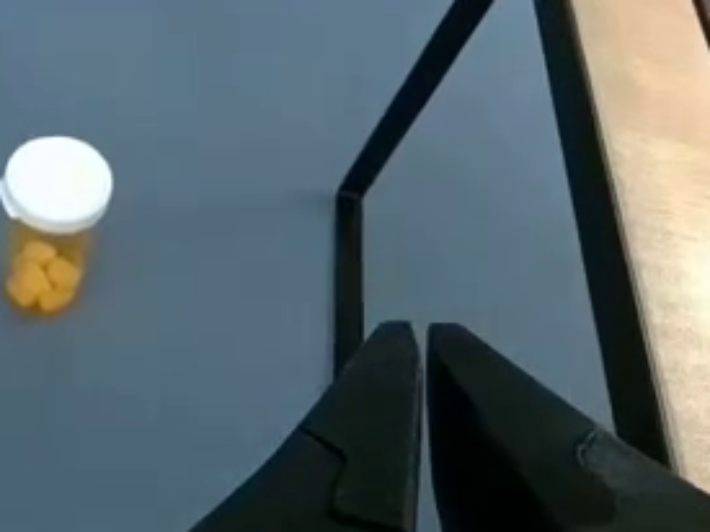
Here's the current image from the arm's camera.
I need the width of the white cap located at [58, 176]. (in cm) Around 2.6 cm
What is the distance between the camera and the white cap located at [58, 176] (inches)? Around 8.4 in
